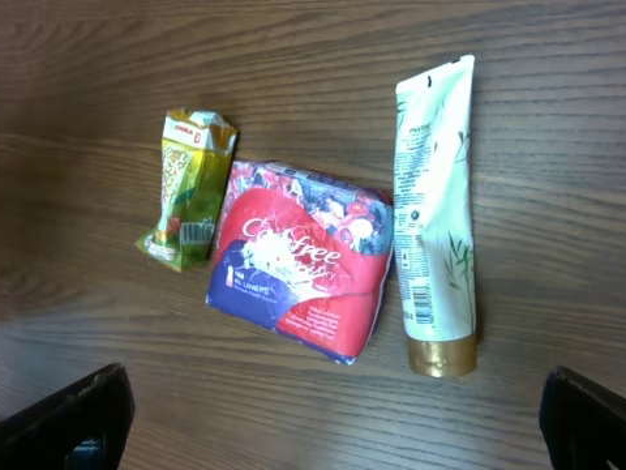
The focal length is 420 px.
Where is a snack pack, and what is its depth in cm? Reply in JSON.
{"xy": [187, 187], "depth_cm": 34.8}
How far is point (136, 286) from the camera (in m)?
0.434
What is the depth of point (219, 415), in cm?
40.6
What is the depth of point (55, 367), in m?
0.485
